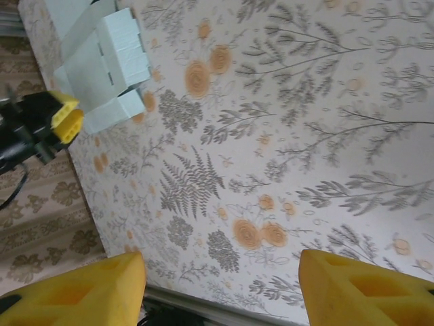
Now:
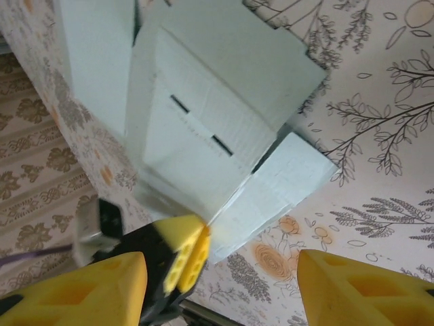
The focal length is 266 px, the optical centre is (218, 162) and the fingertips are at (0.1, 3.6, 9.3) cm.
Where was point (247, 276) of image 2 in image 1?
[223, 249]
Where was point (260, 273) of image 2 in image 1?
[234, 245]
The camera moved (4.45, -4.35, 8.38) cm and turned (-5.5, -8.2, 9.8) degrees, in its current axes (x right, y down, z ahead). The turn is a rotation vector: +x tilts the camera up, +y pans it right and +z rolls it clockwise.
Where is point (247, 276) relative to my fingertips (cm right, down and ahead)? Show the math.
Same point in image 1: (223, 249)
Lens distortion: small
With the camera's turn undone = (223, 249) rotated by (5.5, 8.2, -9.8) degrees = (273, 217)
Shift in y = 217 - 276 = -59 px
Pixels from centre = 217 - 162 = 55 px
Depth = (focal length * move down - pixels from centre * move ahead) / shift = (266 * (-4.35) - 55 * 8.38) / (-59) = (-1157.1 - 460.9) / (-59) = -1618 / (-59) = 27.4 cm
Right of the camera = (x - centre x) * depth / focal length = (247 - 218) * 27.4 / 266 = 3.0 cm
Down from the camera = (y - centre y) * depth / focal length = (276 - 162) * 27.4 / 266 = 11.7 cm
From the fingertips = (right, down, depth) - fingertips = (3.0, 11.7, 27.4) - (0.1, 3.6, 9.3) = (2.9, 8.1, 18.1) cm
Would the fingertips close on that exact spot? no
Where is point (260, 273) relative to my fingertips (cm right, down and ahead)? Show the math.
Same point in image 1: (234, 245)
Lens distortion: small
With the camera's turn undone = (234, 245) rotated by (5.5, 8.2, -9.8) degrees = (284, 212)
Shift in y = 212 - 273 = -61 px
Pixels from centre = 212 - 162 = 50 px
Depth = (focal length * move down - pixels from centre * move ahead) / shift = (266 * (-4.35) - 50 * 8.38) / (-61) = (-1157.1 - 419) / (-61) = -1576.1 / (-61) = 25.8 cm
Right of the camera = (x - centre x) * depth / focal length = (260 - 218) * 25.8 / 266 = 4.1 cm
Down from the camera = (y - centre y) * depth / focal length = (273 - 162) * 25.8 / 266 = 10.8 cm
From the fingertips = (right, down, depth) - fingertips = (4.1, 10.8, 25.8) - (0.1, 3.6, 9.3) = (4.0, 7.2, 16.5) cm
Would the fingertips close on that exact spot? no
